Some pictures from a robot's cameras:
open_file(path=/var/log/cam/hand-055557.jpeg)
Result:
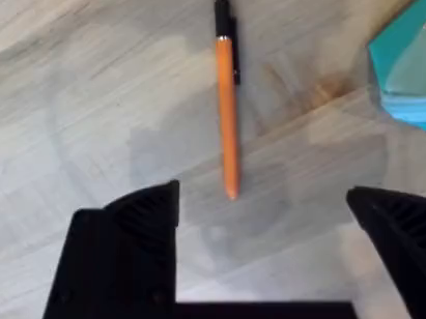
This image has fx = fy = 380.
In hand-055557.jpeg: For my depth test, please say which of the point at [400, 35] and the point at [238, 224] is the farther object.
point at [238, 224]
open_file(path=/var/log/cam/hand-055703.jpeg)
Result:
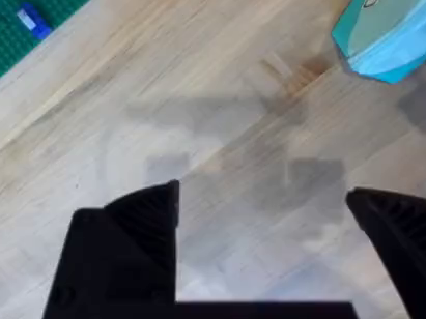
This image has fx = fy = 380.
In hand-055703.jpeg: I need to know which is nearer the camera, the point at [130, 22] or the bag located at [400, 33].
bag located at [400, 33]
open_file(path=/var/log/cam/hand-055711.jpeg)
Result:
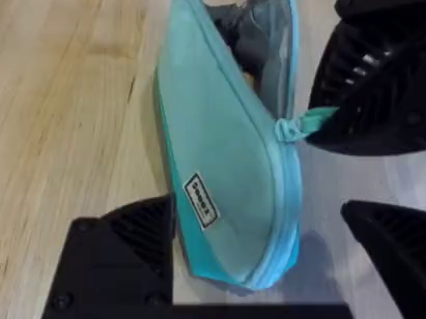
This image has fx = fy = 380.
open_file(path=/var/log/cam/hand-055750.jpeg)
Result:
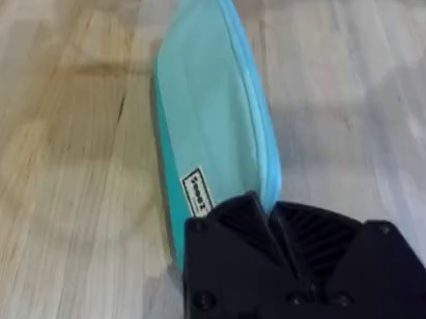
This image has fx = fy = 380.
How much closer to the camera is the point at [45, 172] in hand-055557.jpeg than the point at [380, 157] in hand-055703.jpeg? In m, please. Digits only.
0.09
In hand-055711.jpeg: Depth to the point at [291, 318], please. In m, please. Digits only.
0.09
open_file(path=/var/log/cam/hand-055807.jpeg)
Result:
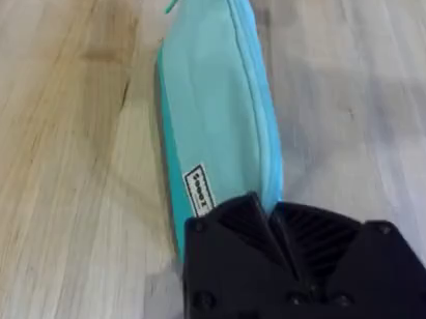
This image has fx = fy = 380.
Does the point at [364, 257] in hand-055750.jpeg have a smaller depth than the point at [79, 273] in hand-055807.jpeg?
yep
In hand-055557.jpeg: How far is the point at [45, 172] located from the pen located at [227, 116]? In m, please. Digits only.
0.15
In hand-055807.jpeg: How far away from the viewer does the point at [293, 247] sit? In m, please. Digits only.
0.15
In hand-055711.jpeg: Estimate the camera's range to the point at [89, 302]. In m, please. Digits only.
0.10
